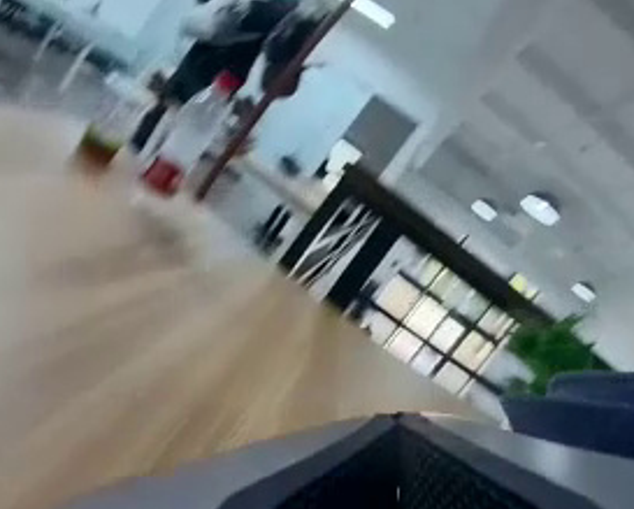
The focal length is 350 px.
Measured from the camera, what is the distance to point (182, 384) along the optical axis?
28.9 cm

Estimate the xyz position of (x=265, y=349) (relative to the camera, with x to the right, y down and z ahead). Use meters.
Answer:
(-0.062, 0.112, 0.415)

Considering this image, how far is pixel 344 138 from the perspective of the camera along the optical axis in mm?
4900

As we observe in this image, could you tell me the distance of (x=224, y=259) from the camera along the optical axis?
1.837 feet

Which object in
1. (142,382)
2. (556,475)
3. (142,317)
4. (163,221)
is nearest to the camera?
(556,475)

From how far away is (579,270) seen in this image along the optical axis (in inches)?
189.09

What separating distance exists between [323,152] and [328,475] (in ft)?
16.47

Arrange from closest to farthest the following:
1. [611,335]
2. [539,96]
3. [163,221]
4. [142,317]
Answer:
[142,317] < [163,221] < [539,96] < [611,335]

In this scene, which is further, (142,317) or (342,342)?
(342,342)

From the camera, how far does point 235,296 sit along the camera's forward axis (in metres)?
0.48

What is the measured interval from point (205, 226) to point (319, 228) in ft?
0.91

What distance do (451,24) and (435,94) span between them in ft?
3.58

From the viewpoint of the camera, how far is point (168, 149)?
1.592ft

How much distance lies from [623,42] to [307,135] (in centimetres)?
396.5

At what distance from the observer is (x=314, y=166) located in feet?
16.06

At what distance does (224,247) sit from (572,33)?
3.94 metres

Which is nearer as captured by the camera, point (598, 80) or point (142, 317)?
point (142, 317)

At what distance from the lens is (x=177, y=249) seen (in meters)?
0.49

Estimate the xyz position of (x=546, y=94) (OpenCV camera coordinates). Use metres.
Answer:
(2.803, -2.057, 3.556)

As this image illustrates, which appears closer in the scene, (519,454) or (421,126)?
(519,454)

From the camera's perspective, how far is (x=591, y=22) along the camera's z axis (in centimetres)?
227.2

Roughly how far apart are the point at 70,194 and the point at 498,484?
504 mm

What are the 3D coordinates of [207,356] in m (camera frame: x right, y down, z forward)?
(-0.108, 0.099, 0.341)
